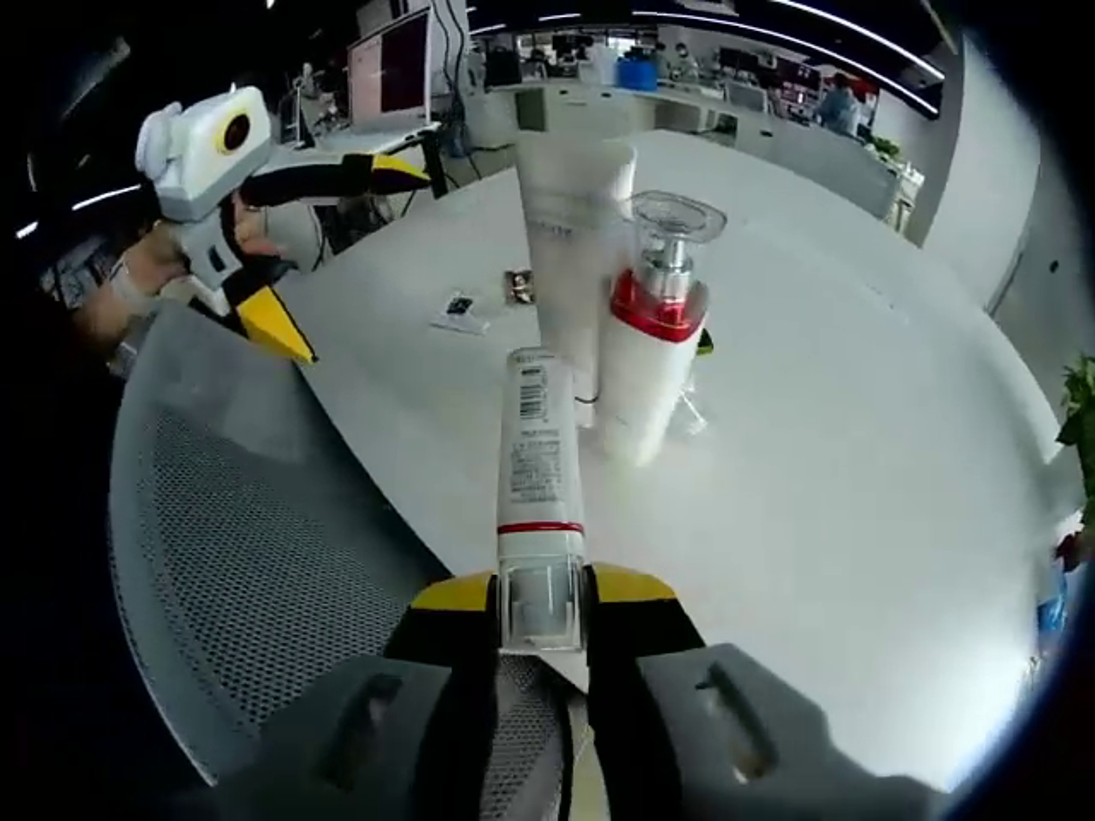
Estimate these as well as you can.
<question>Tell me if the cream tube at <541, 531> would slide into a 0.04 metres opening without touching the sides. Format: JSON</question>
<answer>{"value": true}</answer>
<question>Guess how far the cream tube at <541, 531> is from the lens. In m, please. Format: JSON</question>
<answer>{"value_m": 0.108}</answer>
